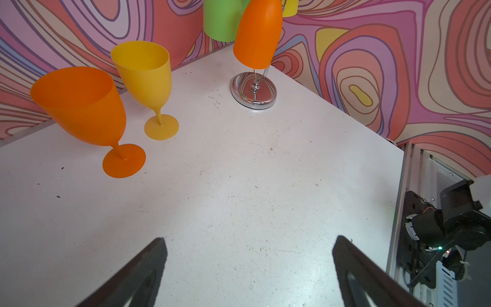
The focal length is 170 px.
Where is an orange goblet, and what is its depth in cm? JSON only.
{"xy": [75, 93], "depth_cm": 24.7}
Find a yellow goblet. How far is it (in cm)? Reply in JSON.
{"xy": [142, 59], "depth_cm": 31.1}
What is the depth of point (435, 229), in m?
0.334
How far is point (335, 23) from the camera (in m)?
0.523
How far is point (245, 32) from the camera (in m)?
0.328
